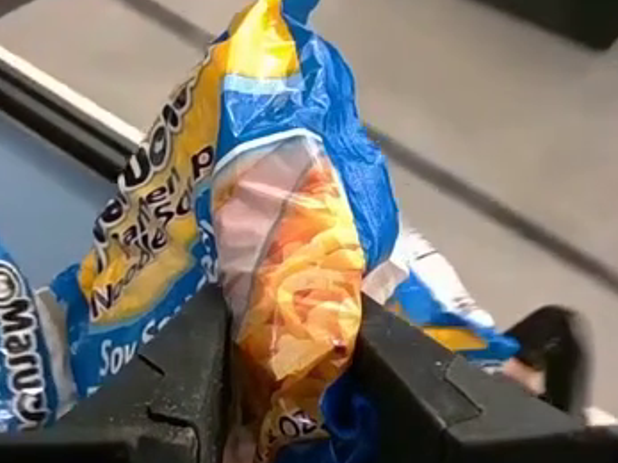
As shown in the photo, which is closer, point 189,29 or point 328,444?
point 328,444

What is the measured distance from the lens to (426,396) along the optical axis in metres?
0.068

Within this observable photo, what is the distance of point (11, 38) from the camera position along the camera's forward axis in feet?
5.148

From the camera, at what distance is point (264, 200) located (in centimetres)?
10.0

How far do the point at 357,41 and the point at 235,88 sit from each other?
196.8cm

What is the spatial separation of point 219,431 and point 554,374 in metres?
0.263

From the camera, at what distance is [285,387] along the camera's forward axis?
86mm

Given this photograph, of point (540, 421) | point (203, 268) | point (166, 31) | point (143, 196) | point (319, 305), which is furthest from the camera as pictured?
point (166, 31)

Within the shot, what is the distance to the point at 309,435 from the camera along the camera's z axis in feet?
0.296

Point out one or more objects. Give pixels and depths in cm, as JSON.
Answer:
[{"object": "yellow-and-blue Maruchan packet", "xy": [275, 203], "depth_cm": 10.0}]

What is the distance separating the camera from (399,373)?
73 mm

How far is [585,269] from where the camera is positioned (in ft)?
5.358

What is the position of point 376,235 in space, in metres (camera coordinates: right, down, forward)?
(0.012, 0.001, 0.109)

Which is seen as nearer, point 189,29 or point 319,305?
point 319,305

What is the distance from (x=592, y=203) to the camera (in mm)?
1795

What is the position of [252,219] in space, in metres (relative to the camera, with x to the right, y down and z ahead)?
(-0.010, -0.002, 0.100)

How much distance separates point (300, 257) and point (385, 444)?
3.1 cm

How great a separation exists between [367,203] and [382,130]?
1.675 m
